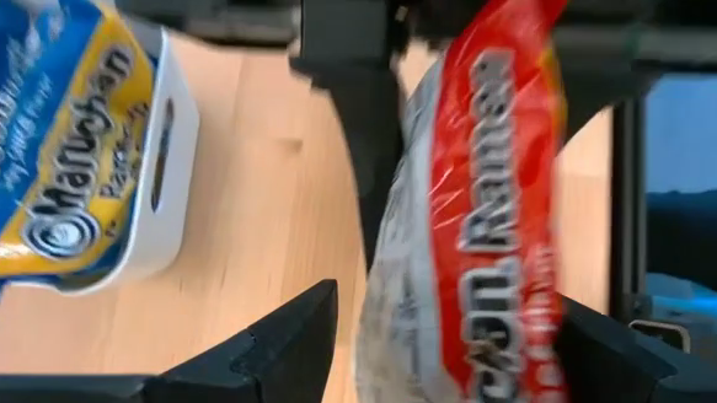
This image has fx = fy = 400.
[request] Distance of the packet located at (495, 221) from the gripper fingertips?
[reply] Estimated at 40 mm.
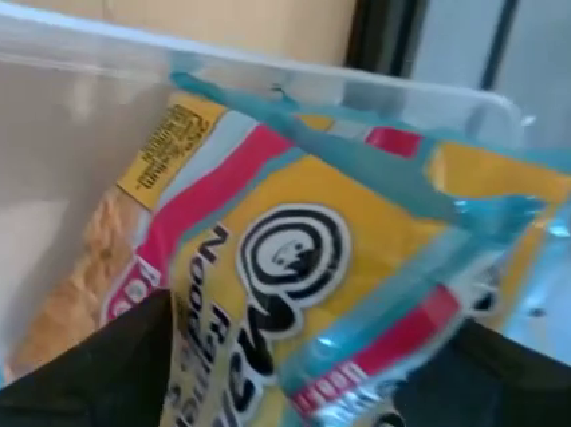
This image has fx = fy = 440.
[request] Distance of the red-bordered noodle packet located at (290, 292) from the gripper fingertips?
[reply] Estimated at 28 mm.
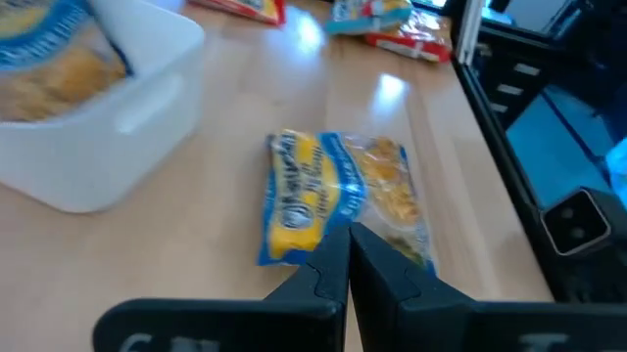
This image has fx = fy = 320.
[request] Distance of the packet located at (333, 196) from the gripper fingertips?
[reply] Estimated at 105 mm.
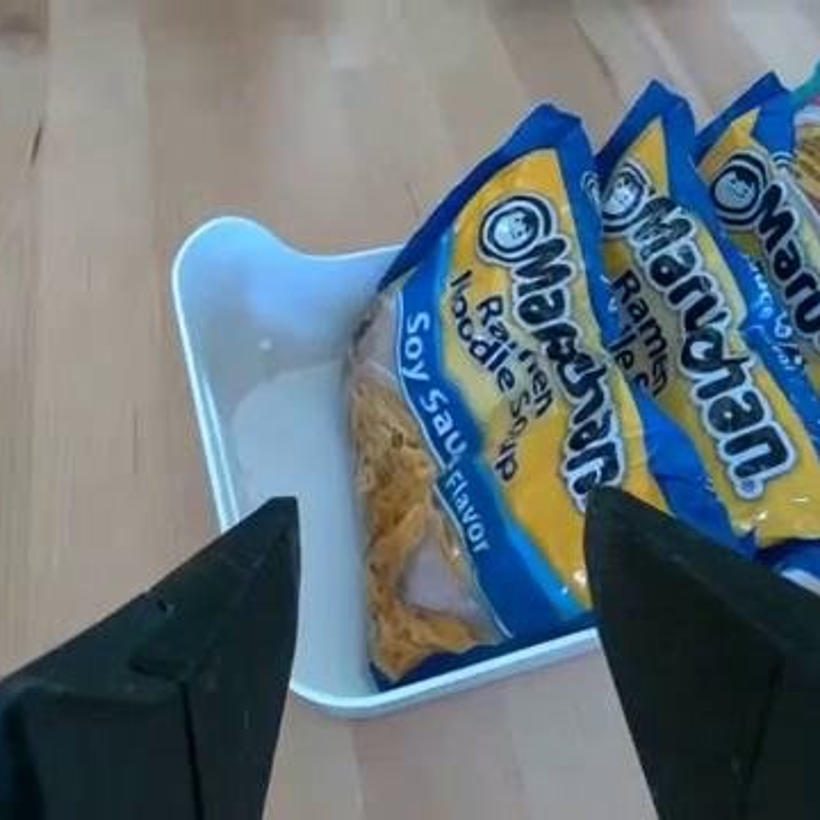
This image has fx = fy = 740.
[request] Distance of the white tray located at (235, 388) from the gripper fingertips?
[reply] Estimated at 169 mm.
